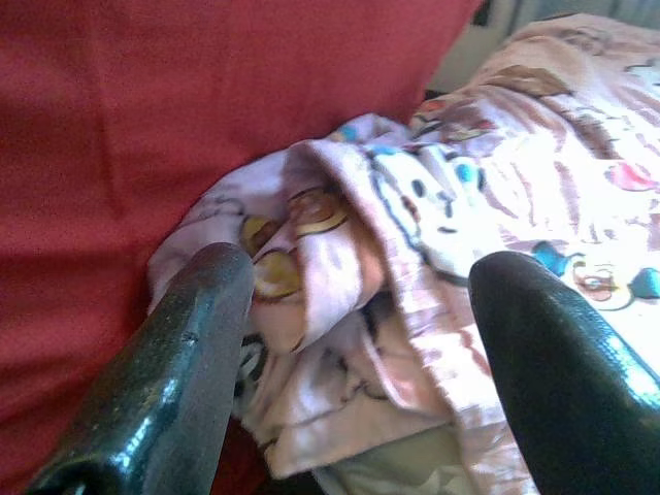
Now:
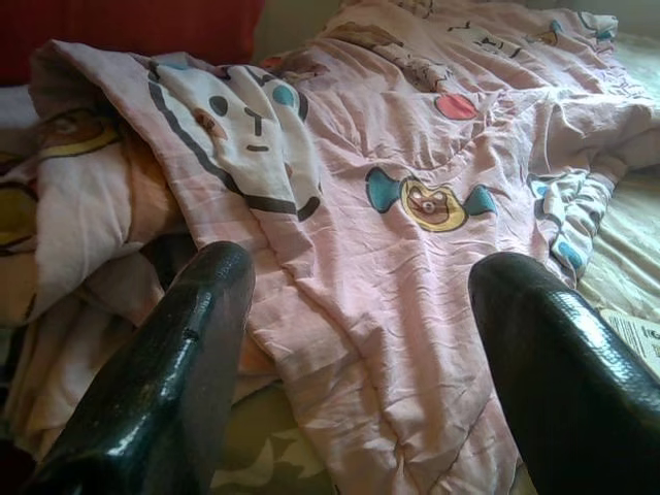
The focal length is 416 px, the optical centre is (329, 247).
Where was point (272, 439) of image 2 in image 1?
[439, 470]
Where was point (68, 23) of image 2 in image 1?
[305, 111]
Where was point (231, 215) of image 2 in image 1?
[424, 284]
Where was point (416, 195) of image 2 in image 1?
[580, 270]
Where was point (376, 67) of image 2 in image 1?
[544, 121]
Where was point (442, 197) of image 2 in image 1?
[608, 275]
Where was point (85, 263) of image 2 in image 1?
[331, 320]
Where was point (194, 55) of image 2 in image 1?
[379, 113]
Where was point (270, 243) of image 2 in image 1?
[451, 310]
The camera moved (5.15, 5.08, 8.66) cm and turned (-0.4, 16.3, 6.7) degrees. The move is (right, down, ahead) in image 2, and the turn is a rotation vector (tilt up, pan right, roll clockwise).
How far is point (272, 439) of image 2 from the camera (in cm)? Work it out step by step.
In image 1: (439, 470)
Lens distortion: small
Corrected for the turn = (439, 470) rotated by (0.4, -16.3, -6.7) degrees = (342, 450)
Disparity in x = 342 - 272 = 70 px
Pixels from centre = 342 - 329 = 13 px
Depth = (focal length * move right - pixels from centre * move ahead) / disparity = (416 * 5.15 - 13 * 8.66) / 70 = (2142.4 - 112.58) / 70 = 2029.82 / 70 = 29.0 cm
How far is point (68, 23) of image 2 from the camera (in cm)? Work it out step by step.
In image 1: (305, 111)
Lens distortion: small
Corrected for the turn = (305, 111) rotated by (0.4, -16.3, -6.7) degrees = (163, 110)
Disparity in x = 163 - 68 = 95 px
Pixels from centre = 163 - 329 = -166 px
Depth = (focal length * move right - pixels from centre * move ahead) / disparity = (416 * 5.15 - (-166) * 8.66) / 95 = (2142.4 - (-1437.56)) / 95 = 3579.96 / 95 = 37.7 cm
